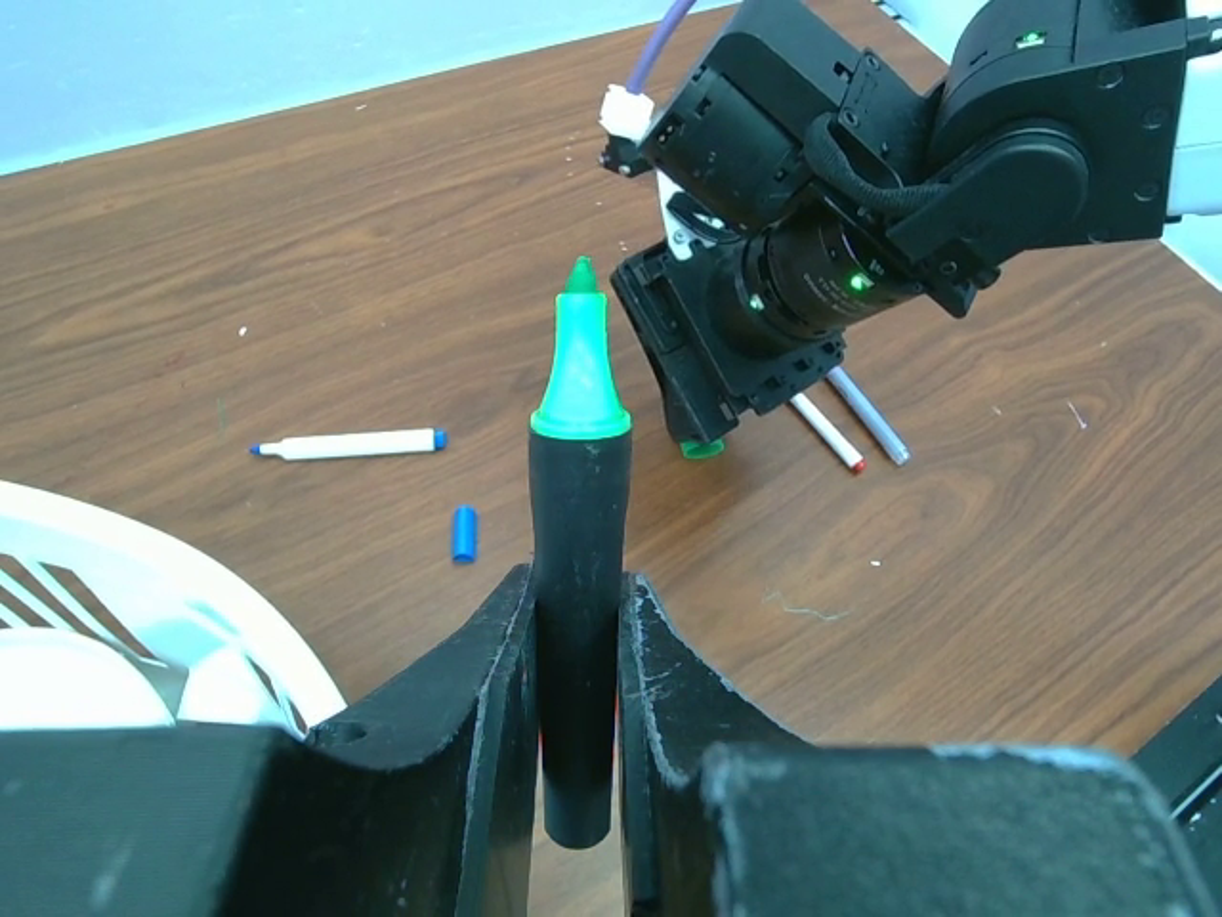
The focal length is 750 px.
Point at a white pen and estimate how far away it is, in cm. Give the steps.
Location: (392, 440)
Endpoints: (251, 452), (445, 439)
Size in the image = √((445 − 251)² + (452 − 439)²) = 194 px
Real size ≈ 11.2 cm
Depth = focal length × real size ÷ size in the image = 750 × 11.2 ÷ 194 = 43.3 cm
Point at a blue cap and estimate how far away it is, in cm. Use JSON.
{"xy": [464, 533], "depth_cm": 41.8}
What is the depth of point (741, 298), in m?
0.33
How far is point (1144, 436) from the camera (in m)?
0.53
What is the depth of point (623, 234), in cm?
56.4
